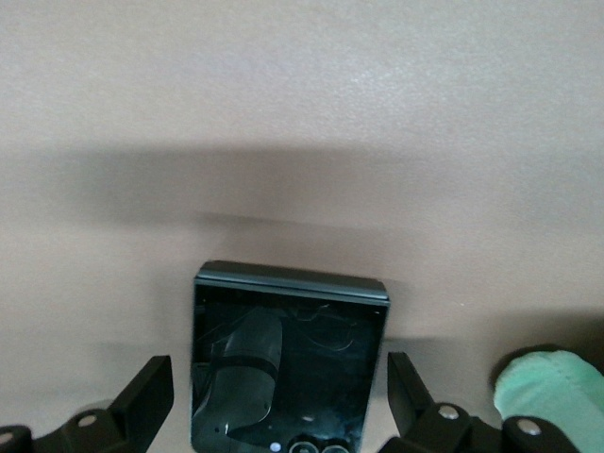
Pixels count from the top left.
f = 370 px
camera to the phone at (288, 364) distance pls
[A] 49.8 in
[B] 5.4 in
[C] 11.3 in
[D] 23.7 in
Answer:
B
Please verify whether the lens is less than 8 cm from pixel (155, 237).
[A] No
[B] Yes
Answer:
A
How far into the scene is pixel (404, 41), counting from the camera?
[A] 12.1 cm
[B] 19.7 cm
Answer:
A
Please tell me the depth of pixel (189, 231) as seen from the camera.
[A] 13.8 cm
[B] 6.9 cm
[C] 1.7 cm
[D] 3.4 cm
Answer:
A
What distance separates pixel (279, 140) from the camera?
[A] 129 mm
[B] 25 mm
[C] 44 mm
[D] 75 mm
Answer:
A
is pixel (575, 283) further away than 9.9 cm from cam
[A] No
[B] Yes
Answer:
B
